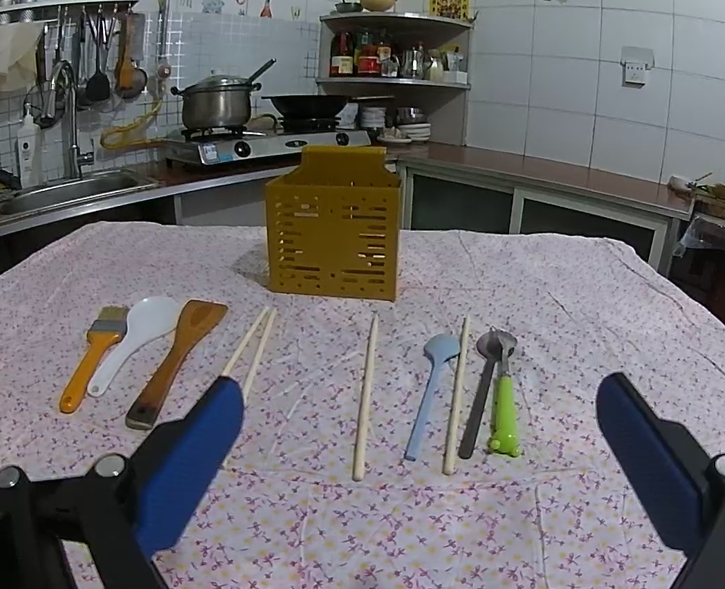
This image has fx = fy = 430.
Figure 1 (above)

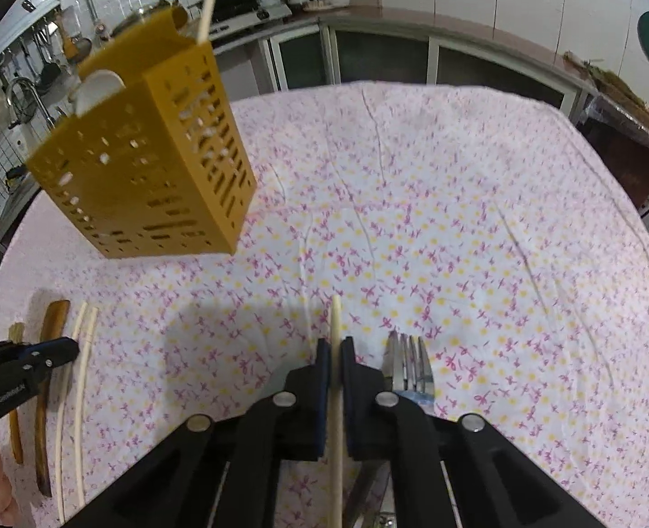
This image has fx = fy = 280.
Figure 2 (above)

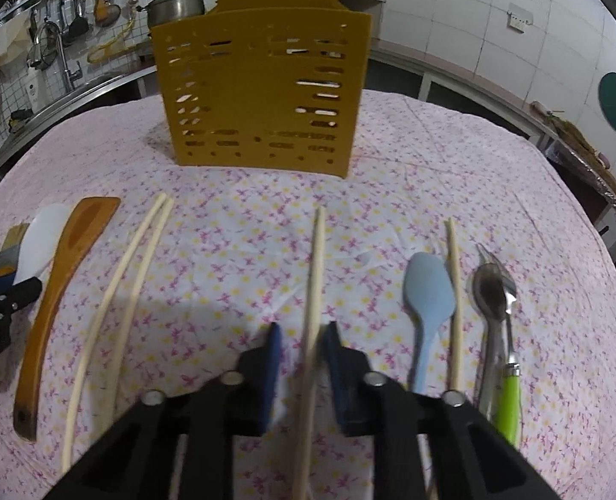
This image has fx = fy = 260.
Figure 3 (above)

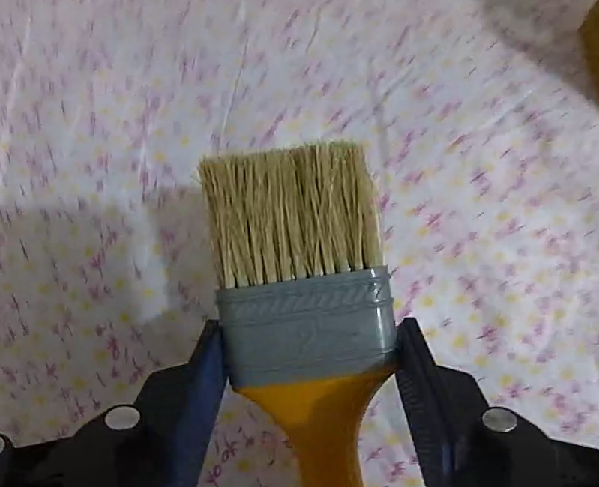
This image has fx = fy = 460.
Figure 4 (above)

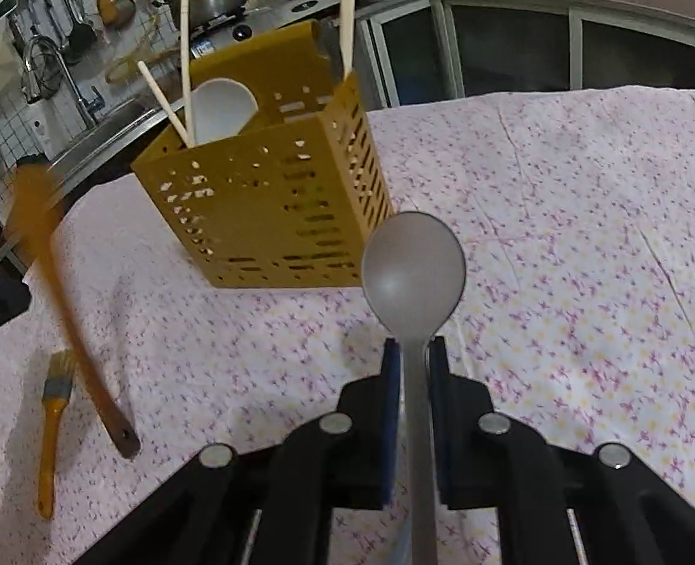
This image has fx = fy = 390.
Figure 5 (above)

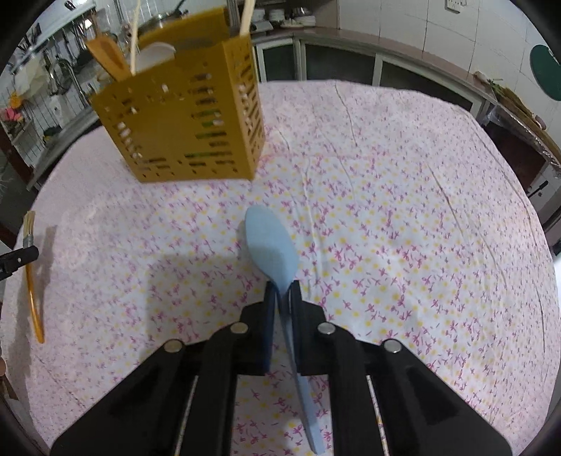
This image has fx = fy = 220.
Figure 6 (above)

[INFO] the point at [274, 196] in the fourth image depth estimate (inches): 4.2
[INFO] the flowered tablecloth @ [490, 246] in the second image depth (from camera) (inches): 6.3
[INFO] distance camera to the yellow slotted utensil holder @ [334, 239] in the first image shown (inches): 18.7
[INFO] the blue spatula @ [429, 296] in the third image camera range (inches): 5.3
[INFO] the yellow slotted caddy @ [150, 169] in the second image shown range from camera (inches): 5.0
